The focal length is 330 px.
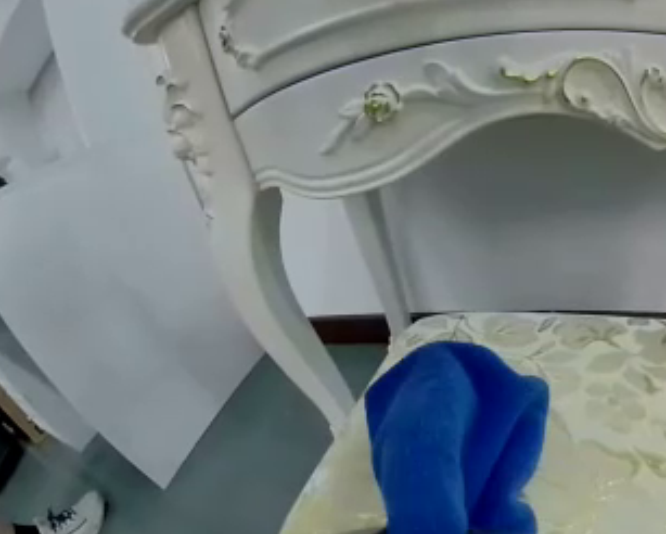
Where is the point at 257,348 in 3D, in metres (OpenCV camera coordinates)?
(-0.254, 0.254, 1.070)

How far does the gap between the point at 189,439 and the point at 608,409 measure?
961mm

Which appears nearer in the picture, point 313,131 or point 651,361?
point 651,361

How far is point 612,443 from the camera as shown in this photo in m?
0.084

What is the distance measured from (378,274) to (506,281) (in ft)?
0.961

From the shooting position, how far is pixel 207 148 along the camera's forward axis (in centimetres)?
34.4

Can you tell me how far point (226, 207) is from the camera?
361 mm

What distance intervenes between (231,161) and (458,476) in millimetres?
342

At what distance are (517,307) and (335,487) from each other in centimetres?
70.9

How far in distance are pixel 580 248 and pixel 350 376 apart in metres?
0.648

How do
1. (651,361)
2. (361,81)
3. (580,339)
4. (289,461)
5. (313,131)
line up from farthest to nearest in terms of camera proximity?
(289,461) > (313,131) > (361,81) > (580,339) > (651,361)

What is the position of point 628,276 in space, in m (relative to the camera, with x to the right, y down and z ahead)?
(0.616, -0.019, 0.526)

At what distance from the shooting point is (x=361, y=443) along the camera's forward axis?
0.465 ft

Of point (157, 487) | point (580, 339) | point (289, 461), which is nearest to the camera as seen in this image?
point (580, 339)

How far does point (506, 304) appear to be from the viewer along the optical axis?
27.51 inches

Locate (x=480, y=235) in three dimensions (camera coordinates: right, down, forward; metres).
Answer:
(0.309, -0.079, 0.667)

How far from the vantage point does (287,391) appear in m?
0.866

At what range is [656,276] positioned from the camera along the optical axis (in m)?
0.491

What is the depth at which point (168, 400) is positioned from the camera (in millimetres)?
794

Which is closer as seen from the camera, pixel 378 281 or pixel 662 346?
pixel 662 346

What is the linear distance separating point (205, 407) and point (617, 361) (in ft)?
3.179

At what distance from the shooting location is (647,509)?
56 millimetres

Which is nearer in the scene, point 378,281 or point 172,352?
point 378,281
